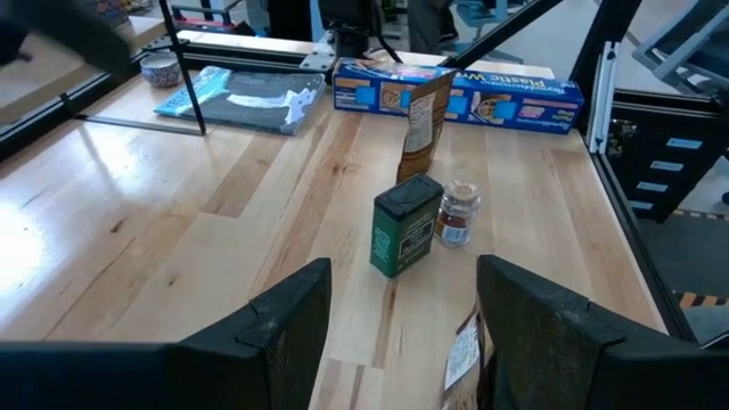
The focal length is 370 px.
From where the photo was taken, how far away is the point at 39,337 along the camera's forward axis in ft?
0.941

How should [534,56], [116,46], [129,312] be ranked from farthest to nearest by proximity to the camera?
[534,56] → [129,312] → [116,46]

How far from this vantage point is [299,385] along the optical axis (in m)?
0.075

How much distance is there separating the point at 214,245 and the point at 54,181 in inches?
9.11

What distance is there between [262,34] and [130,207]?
7.475ft

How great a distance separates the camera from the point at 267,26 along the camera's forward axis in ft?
7.771

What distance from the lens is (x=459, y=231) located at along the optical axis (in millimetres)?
357

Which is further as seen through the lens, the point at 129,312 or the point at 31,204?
the point at 31,204

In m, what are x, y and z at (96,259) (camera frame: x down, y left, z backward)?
(0.048, 0.255, -0.344)

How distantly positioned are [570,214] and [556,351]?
394mm

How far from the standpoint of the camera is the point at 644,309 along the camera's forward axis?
0.324 m

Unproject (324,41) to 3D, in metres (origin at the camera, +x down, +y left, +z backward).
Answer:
(-0.318, 0.082, -0.702)

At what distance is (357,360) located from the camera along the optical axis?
28.3 centimetres

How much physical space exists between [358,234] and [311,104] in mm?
263

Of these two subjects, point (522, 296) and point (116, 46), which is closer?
point (522, 296)

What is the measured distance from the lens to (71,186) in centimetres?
41.6

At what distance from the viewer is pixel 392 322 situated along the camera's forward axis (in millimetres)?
307

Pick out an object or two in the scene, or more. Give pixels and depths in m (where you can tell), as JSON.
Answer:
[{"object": "small glass jar", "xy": [457, 213]}, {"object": "brown packet", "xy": [424, 111], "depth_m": 0.387}]
